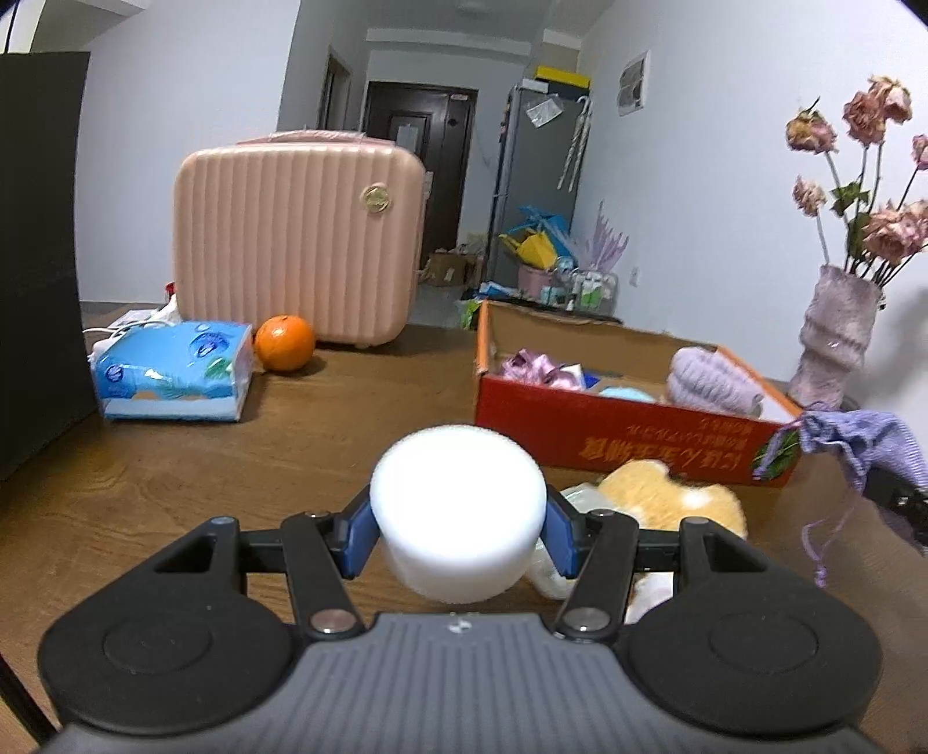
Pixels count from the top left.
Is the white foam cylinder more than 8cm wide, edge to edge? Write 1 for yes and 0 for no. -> 0
